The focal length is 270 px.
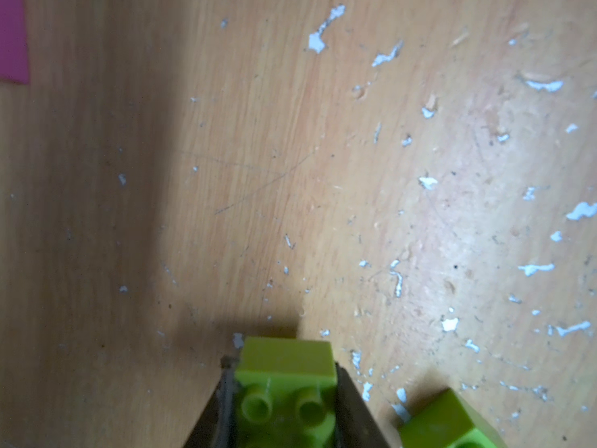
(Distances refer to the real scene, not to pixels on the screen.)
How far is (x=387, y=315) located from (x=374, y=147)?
2.49 inches

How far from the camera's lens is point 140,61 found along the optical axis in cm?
9.8

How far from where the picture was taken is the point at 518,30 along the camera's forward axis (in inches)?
3.76

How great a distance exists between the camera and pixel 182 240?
11.0 cm

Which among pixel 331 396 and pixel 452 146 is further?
pixel 452 146

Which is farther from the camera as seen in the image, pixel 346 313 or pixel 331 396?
pixel 346 313

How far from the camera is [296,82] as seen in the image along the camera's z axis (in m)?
0.099

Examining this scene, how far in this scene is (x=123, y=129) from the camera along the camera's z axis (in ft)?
0.335

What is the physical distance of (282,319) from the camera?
115mm

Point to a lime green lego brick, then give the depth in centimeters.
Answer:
(286, 361), 8.4 centimeters

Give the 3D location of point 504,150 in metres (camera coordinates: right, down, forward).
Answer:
(0.073, -0.025, 0.102)

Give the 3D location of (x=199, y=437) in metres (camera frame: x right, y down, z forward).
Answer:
(-0.024, 0.048, 0.063)

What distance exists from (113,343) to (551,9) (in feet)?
0.674

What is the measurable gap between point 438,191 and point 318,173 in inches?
1.76

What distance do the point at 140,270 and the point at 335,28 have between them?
11.6 cm

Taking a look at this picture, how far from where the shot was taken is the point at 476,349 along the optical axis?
117 millimetres

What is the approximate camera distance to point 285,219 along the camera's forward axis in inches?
4.24
